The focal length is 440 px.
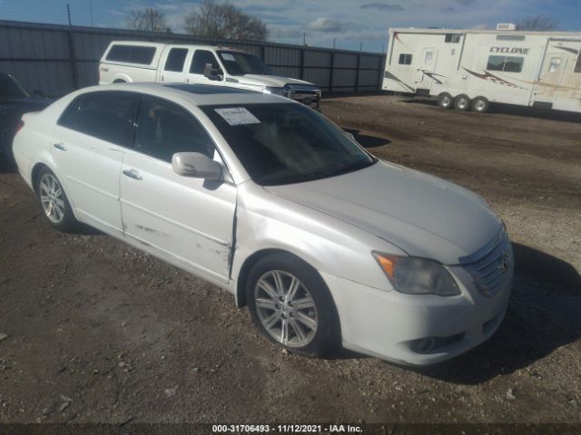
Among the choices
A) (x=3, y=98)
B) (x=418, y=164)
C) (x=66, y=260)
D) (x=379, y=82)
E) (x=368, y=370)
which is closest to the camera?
(x=368, y=370)

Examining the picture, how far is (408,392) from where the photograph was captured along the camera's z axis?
8.97 feet

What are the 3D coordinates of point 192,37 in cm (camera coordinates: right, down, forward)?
(-438, -802, 1938)

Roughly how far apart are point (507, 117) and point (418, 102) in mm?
5936

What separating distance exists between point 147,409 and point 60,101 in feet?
11.5

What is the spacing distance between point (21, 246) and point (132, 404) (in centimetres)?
279

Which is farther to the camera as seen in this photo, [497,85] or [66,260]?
[497,85]

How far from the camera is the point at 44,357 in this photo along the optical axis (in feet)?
9.50

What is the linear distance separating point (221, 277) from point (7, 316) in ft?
5.48

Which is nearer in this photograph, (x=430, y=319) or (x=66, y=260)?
(x=430, y=319)

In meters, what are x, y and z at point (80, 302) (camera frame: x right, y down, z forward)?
(-1.71, 0.69, 3.55)

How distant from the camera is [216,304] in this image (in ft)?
11.8

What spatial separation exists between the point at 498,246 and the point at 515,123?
55.3 ft

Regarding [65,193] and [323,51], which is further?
[323,51]

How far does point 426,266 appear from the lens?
252 centimetres

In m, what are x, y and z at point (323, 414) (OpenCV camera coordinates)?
(0.19, 1.15, 2.54)

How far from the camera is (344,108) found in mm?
20094

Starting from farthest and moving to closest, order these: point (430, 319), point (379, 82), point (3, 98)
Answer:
point (379, 82) > point (3, 98) > point (430, 319)

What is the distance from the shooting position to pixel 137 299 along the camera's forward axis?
3.62 m

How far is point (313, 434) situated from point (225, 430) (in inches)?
19.4

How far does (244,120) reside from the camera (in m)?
3.48

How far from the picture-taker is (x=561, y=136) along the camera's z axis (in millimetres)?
14766

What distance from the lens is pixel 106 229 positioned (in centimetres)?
406
